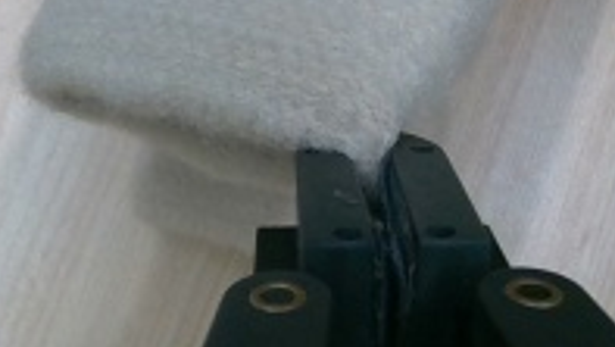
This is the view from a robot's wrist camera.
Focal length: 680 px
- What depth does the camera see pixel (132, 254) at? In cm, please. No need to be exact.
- ~18 cm.
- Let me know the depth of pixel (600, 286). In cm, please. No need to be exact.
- ~18 cm.
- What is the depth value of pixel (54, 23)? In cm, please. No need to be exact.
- ~13 cm.
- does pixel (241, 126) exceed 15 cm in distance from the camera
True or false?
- False.
